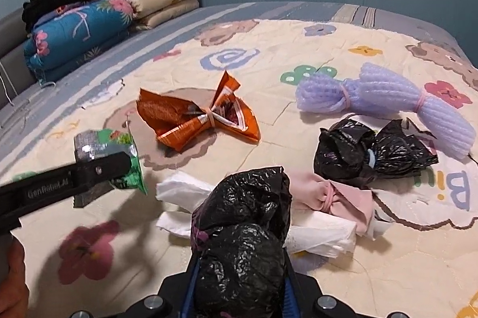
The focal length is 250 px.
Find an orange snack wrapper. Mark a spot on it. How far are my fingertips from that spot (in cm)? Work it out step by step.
Where the fingertips would meet: at (242, 260), depth ≈ 12.9 cm
Orange snack wrapper: at (177, 120), depth ≈ 27.2 cm
Ahead = object depth − fingertip depth = 27.2 − 12.9 = 14.3 cm
Right of the fingertips ≈ -7.4 cm
Down from the fingertips ≈ -11.9 cm
Distance = √(ahead² + right² + down²) = √(14.3² + (-7.4)² + (-11.9)²) = 20.0 cm
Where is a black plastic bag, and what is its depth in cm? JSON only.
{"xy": [352, 154], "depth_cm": 17.1}
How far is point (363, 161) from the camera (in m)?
0.172
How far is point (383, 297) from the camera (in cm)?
13.8
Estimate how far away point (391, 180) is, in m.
0.197
